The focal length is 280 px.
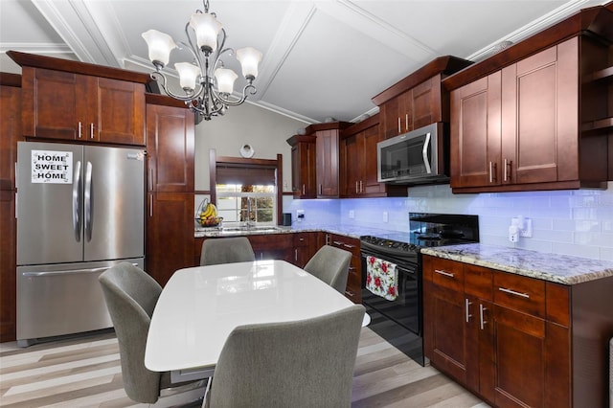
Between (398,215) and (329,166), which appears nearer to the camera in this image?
(398,215)

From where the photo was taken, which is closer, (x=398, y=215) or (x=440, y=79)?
(x=440, y=79)

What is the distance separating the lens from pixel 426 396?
1832mm

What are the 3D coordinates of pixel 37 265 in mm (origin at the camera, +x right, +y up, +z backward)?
(-2414, -555, -2484)

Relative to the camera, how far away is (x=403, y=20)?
7.26 feet

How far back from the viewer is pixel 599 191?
1.68m

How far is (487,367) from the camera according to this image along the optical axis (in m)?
1.69

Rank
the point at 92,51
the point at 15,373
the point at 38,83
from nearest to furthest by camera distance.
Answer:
the point at 15,373
the point at 38,83
the point at 92,51

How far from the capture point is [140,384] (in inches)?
48.6

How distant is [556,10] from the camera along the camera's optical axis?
5.97 feet

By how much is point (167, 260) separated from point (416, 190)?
2909mm

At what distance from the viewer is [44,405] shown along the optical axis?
1770 mm

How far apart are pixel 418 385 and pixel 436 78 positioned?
2.38m

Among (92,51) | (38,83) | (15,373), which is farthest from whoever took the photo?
(92,51)

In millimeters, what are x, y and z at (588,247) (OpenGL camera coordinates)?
(1752, -271, -1717)

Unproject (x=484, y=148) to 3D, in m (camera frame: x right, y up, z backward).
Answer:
(1.30, 0.40, -2.03)

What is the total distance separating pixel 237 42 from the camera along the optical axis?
2994 millimetres

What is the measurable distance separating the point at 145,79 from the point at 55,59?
0.70 metres

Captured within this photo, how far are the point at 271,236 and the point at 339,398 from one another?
9.55 ft

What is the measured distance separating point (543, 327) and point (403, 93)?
2143mm

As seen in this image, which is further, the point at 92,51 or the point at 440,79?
the point at 92,51

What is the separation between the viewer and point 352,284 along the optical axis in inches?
128

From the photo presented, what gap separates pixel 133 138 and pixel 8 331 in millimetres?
2133
